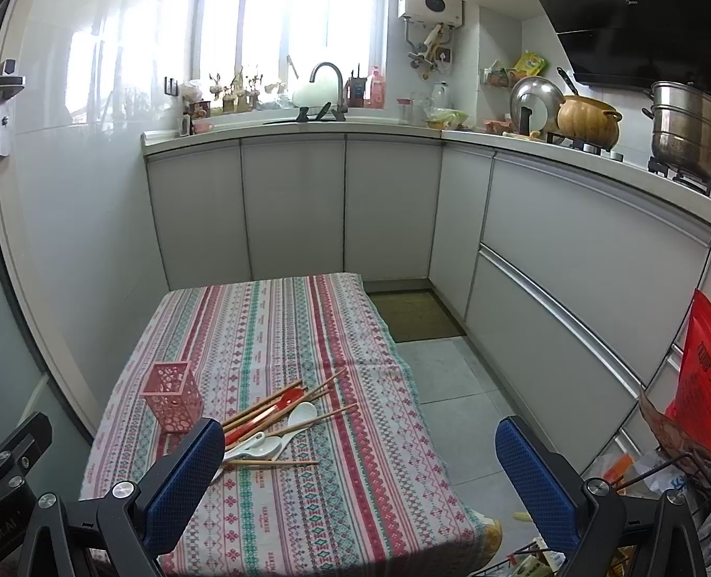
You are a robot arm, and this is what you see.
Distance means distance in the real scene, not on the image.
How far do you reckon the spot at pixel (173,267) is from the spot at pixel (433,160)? approximately 47.5 inches
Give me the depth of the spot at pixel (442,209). approximately 52.9 inches
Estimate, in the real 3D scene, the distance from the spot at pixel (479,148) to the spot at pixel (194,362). approximately 42.0 inches
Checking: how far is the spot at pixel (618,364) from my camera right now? approximately 19.5 inches
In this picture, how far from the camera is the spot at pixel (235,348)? approximately 26.6 inches
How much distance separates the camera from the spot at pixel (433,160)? approximately 50.3 inches
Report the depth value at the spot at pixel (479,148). approximately 38.9 inches
